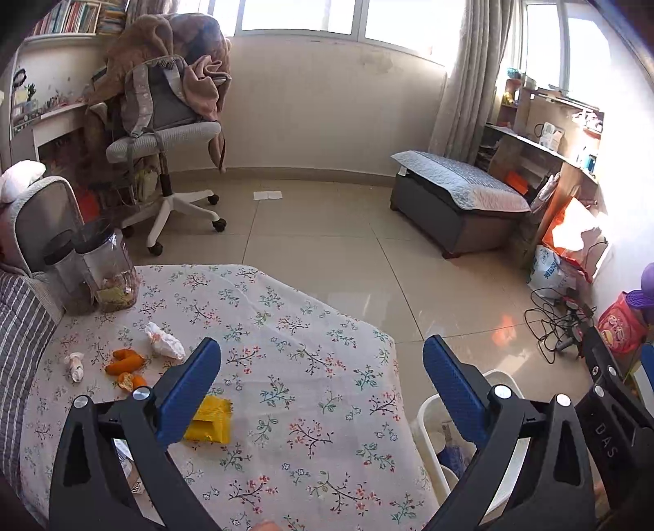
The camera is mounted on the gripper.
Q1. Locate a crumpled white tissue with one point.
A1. (164, 341)

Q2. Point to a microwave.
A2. not in this picture

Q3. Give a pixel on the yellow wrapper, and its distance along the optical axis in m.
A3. (211, 421), 0.24 m

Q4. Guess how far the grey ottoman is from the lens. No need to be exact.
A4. roughly 0.97 m

